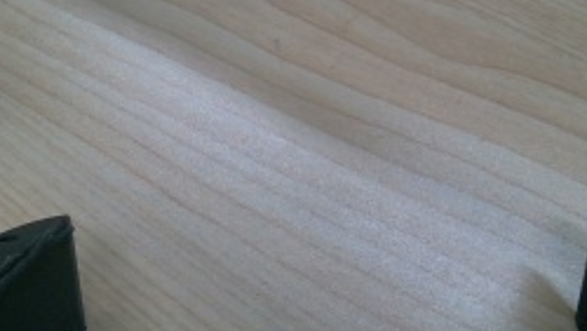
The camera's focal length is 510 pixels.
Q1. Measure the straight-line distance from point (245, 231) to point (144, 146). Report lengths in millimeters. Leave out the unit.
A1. 31

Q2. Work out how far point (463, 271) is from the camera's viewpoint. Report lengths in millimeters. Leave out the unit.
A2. 101

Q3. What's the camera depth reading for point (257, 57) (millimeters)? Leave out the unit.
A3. 128

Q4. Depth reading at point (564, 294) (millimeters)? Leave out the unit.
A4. 99

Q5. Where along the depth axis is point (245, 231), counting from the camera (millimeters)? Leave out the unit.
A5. 105

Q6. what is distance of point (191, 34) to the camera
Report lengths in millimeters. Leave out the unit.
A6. 132

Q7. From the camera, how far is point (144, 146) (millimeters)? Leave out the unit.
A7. 115

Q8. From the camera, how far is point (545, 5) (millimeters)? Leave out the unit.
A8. 138

